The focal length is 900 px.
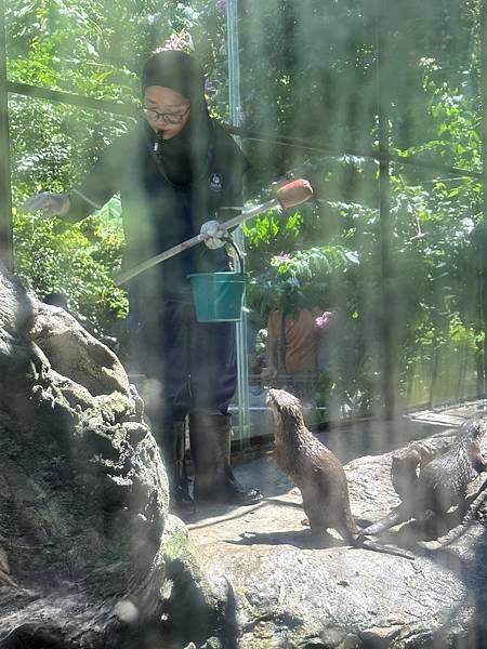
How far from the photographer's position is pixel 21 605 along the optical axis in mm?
2025

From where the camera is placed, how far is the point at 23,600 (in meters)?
2.03

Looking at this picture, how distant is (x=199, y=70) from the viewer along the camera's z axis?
3.89m

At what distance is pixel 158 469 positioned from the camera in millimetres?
2391

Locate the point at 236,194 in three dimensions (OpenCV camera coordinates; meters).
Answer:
(-0.03, -0.59, 4.10)

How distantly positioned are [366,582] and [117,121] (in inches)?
99.1

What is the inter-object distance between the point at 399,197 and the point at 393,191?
66mm

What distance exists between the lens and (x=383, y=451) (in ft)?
17.1

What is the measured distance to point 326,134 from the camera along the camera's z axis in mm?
6465

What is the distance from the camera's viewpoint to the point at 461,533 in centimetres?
363

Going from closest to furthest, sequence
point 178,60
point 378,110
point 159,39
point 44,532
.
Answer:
point 44,532, point 178,60, point 159,39, point 378,110

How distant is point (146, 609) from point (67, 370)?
629 mm

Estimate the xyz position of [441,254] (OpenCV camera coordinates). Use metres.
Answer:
(1.58, -0.56, 7.18)

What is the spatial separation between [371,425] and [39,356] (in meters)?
4.28

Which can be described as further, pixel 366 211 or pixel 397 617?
pixel 366 211

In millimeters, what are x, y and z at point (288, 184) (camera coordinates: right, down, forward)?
(175, -545, 3502)

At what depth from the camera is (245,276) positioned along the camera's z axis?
11.9ft

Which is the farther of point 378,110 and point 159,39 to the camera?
point 378,110

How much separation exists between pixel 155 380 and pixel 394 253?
330 cm

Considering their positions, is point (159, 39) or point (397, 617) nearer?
point (397, 617)

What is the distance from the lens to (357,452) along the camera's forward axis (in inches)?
205

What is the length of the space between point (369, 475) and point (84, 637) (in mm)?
2691

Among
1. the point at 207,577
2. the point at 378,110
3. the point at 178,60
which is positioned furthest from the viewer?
the point at 378,110
